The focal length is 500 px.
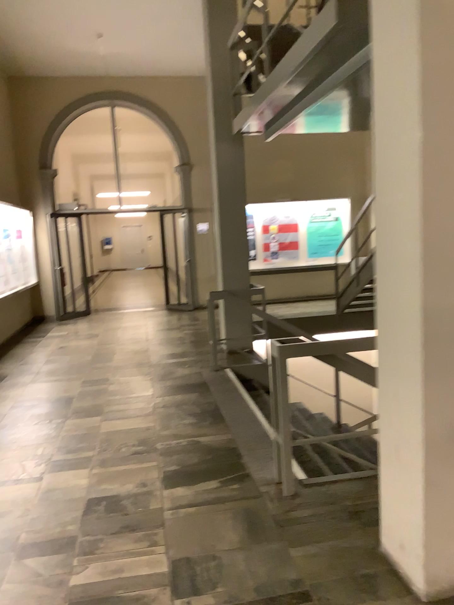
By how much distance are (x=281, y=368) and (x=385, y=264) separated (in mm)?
1057

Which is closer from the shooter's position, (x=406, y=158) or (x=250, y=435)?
(x=406, y=158)

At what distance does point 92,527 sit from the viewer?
8.88 feet

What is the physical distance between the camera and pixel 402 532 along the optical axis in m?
2.16

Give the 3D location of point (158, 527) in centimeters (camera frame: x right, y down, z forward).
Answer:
(-36, 123, 268)

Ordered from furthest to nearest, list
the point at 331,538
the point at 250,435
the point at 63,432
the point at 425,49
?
the point at 63,432 → the point at 250,435 → the point at 331,538 → the point at 425,49

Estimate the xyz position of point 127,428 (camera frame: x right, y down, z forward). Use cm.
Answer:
(-80, 108, 410)

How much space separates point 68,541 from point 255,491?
1.07 metres

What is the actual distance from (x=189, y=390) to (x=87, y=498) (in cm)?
205

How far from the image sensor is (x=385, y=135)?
1937mm

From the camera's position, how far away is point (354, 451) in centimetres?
378

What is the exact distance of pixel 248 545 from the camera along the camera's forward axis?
2482 mm

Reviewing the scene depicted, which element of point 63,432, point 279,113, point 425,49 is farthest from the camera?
point 279,113

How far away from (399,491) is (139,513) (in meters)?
1.45

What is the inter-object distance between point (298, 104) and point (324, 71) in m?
0.78

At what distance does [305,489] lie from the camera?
2.98 m

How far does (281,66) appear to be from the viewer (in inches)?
148

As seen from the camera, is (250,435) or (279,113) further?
(279,113)

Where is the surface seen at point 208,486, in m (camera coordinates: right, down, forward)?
(-0.11, 1.17, 3.08)

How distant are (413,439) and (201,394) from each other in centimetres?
295

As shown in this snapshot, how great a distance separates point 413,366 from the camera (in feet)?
6.81

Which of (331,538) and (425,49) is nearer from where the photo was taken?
(425,49)

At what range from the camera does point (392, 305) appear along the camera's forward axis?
2078 mm
